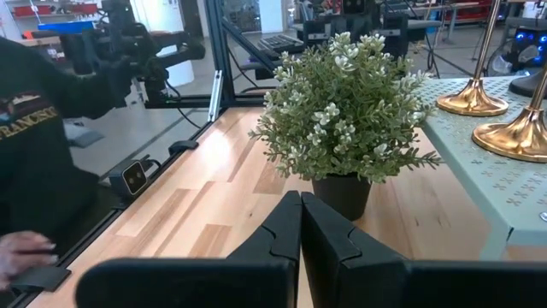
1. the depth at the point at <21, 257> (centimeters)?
Somewhere near 33.4 cm.
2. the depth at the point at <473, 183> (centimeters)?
Somewhere near 18.6 cm.
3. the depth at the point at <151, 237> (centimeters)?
Somewhere near 36.6 cm.
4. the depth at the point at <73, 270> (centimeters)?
Somewhere near 32.9 cm.
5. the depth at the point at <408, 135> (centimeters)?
Somewhere near 25.6 cm.
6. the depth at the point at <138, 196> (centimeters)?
Somewhere near 45.3 cm.
